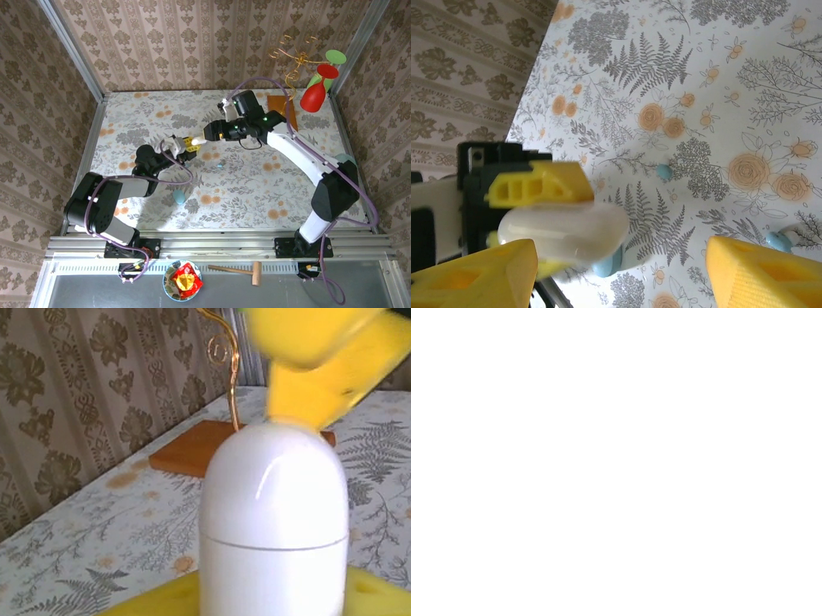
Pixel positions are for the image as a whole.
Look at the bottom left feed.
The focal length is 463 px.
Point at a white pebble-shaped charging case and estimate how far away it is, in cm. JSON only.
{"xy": [274, 556], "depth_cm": 5.6}
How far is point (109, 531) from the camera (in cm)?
48.9
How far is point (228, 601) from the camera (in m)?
0.06
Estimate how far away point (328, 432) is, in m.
0.59
